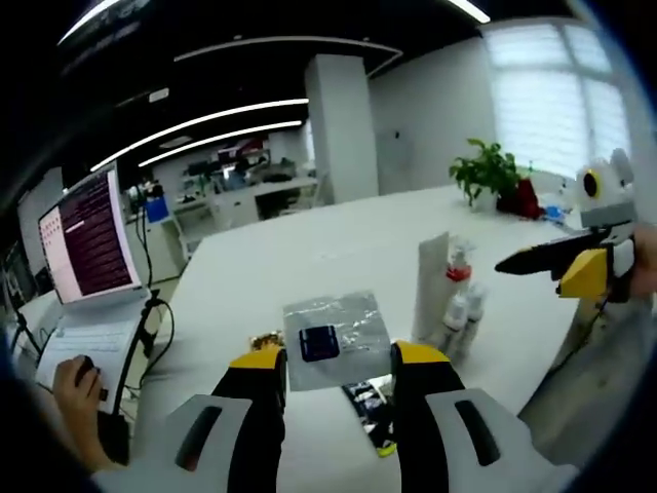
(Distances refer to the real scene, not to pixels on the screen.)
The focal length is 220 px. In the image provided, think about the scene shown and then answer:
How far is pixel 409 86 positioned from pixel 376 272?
11.080 ft

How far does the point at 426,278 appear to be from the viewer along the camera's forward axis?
244 mm

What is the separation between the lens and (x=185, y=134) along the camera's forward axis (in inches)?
157.64

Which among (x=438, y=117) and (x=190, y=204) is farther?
(x=438, y=117)

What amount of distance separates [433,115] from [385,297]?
9.887 feet

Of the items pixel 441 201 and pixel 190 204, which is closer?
pixel 441 201

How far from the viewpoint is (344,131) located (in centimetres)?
272.6

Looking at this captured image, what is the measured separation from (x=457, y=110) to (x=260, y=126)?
4675 mm

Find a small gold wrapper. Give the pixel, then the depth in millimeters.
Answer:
(267, 339), 366 millimeters

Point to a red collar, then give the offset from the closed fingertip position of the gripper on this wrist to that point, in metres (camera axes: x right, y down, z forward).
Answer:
(459, 273), offset (0.176, -0.011, 0.138)

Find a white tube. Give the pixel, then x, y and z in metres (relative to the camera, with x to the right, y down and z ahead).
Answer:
(431,275), at (0.120, 0.037, 0.246)

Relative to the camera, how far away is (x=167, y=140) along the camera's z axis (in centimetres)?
378.3

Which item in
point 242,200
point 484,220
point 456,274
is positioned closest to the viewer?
point 456,274

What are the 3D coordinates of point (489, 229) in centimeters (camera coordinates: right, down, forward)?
(60.0, -6.0, 68.2)

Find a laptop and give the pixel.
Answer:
[87,247]

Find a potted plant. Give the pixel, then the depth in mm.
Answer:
(488, 169), 745 mm

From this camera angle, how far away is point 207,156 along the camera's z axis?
4559 mm

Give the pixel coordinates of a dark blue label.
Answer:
(330, 334)

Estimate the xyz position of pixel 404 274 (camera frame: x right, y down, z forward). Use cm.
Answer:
(17.5, 7.2, 51.0)

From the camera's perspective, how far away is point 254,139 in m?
4.937

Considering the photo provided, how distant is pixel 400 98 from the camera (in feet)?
9.161

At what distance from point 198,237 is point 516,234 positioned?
228.6cm

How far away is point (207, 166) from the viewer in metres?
4.523
